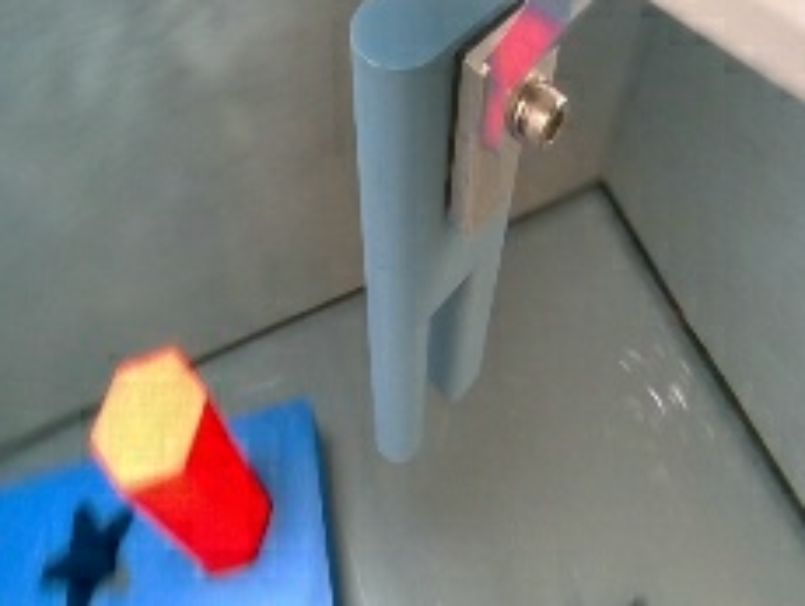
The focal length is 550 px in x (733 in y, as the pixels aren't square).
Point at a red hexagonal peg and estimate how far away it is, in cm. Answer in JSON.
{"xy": [159, 436], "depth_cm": 19.3}
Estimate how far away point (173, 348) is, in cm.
36.0
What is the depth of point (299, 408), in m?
0.30
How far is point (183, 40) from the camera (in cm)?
33.4
